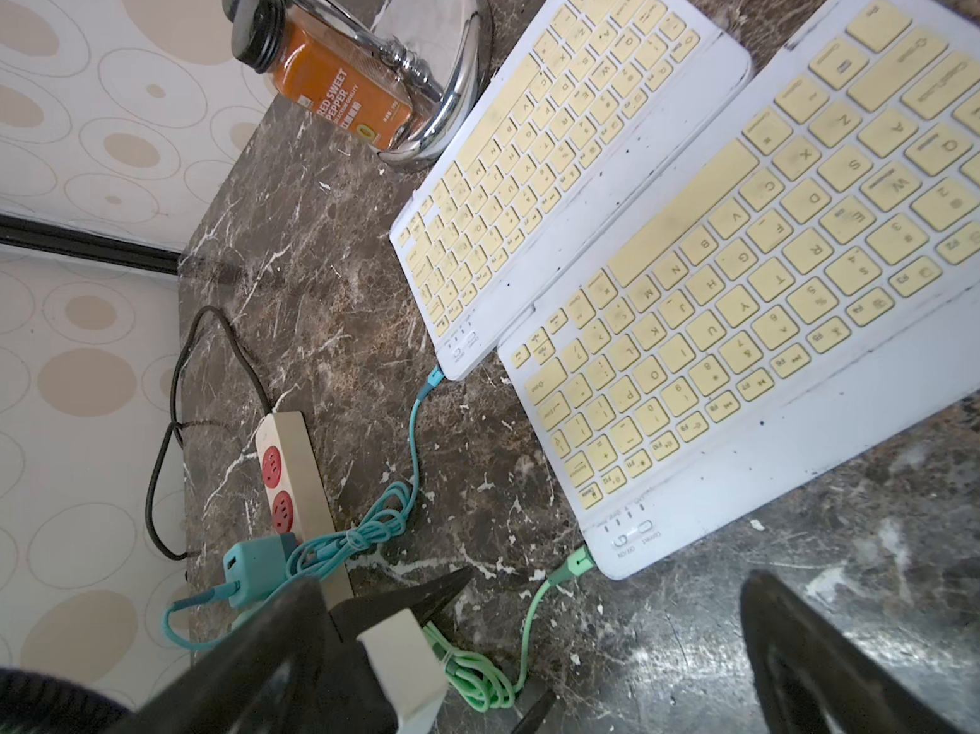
What move in the plane perpendicular to the gripper's axis makes the tool tip face the orange spice bottle at (322, 70) head-on?
0.137 meters to the left, 0.118 meters up
does the cream power strip at (284, 446) fall within 0.59 meters of gripper tips
yes
How far must you still advance to be level with the orange spice bottle at (322, 70)?
~0.253 meters
